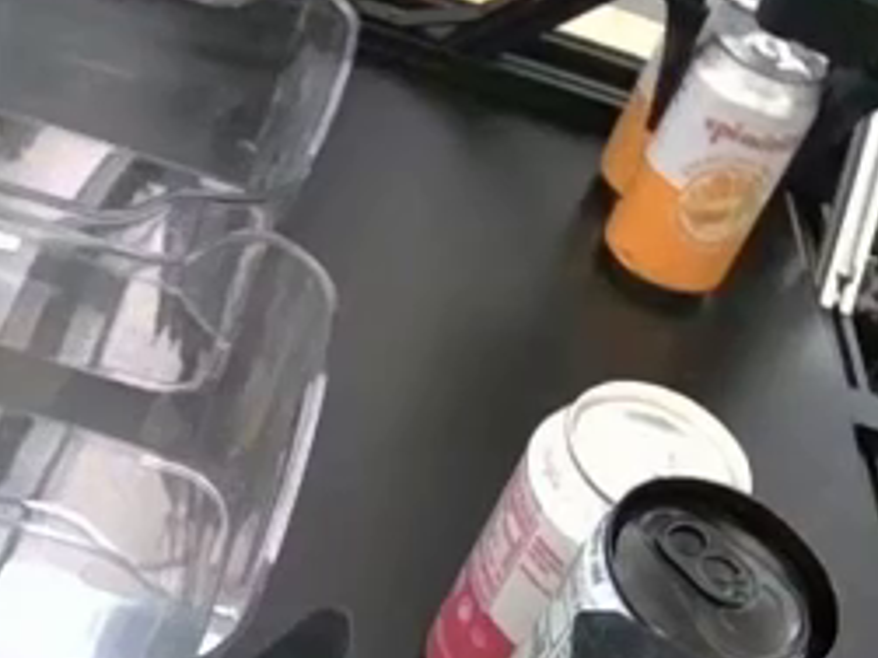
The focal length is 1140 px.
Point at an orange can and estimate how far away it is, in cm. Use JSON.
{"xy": [725, 155], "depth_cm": 55.0}
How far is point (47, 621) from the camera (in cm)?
37.8
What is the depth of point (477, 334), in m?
0.542
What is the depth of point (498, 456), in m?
0.490
